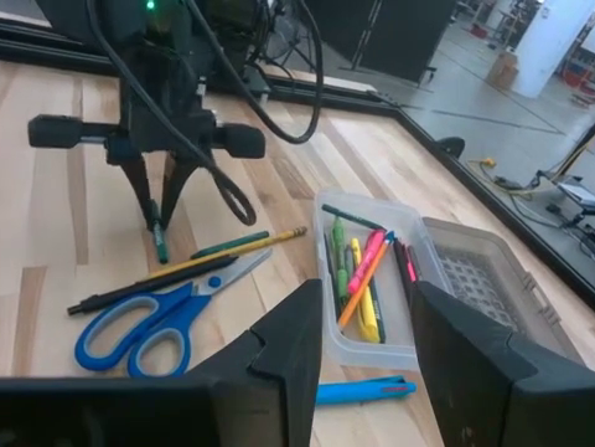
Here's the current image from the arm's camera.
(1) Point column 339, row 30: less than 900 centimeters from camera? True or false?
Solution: true
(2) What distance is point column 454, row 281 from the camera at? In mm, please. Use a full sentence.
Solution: The estimated depth of point column 454, row 281 from the camera is 462 millimeters.
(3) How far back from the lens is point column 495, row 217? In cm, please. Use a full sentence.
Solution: Point column 495, row 217 is at a depth of 63.8 centimeters.
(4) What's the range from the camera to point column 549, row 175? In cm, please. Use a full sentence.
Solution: Seen from the camera, point column 549, row 175 lies at a depth of 332.2 centimeters.
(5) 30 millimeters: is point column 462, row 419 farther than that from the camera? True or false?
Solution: true
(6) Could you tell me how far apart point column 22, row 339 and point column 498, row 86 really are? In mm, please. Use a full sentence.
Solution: Measured point to point, point column 22, row 339 and point column 498, row 86 are 5824 millimeters apart.
